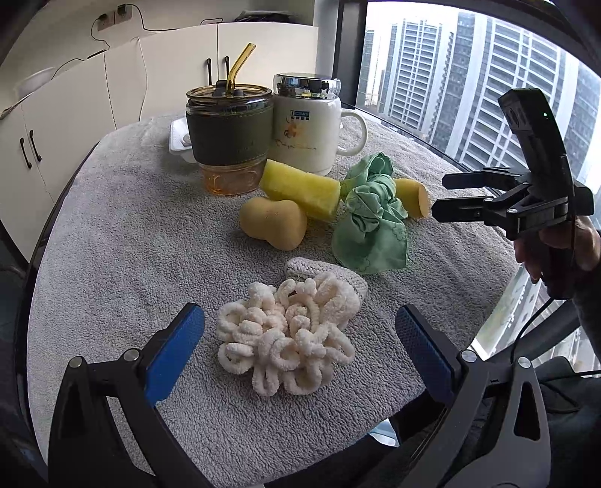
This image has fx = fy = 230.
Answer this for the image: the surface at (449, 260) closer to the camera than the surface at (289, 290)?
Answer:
Nope
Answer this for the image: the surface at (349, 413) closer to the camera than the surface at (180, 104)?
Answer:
Yep
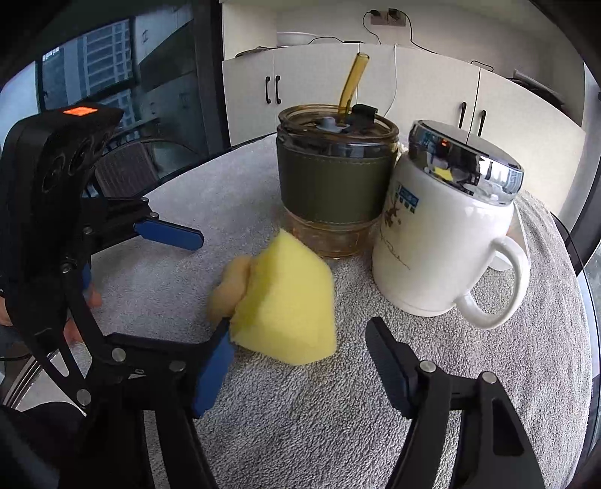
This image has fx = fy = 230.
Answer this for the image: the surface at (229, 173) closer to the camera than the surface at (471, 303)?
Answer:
Nope
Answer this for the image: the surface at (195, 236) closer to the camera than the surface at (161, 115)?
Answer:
Yep
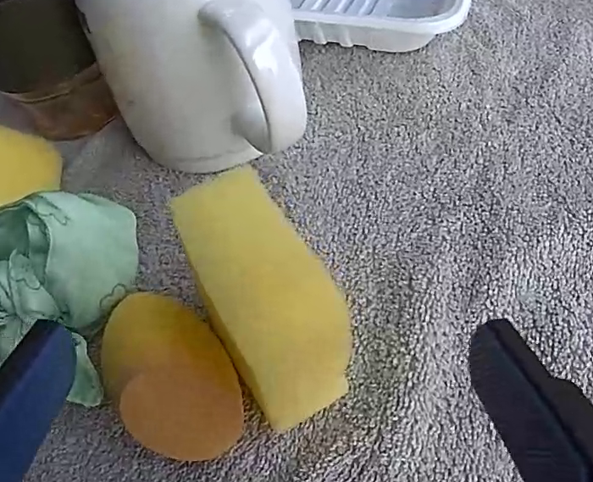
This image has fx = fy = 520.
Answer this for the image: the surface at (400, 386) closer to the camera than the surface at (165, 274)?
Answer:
Yep
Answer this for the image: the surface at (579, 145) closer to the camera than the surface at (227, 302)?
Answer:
Nope
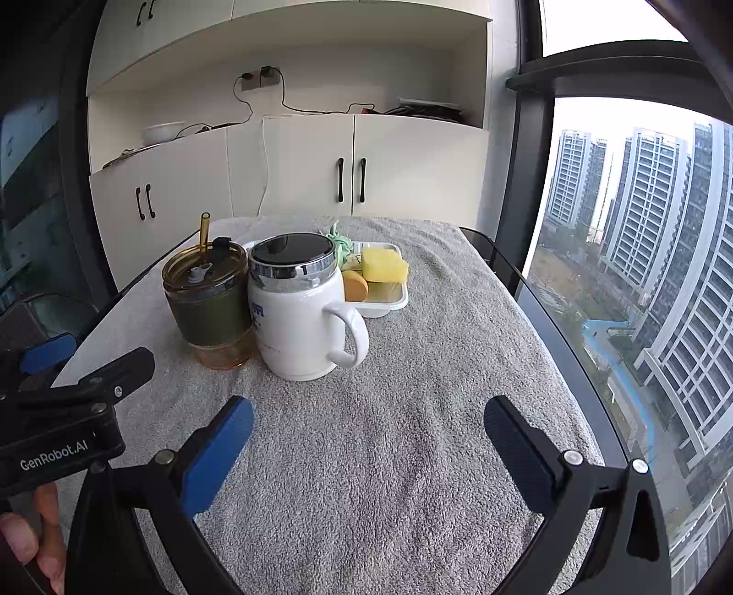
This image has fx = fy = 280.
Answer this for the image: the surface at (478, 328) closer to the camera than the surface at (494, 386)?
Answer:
Nope
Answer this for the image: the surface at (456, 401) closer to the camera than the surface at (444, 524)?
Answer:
Nope
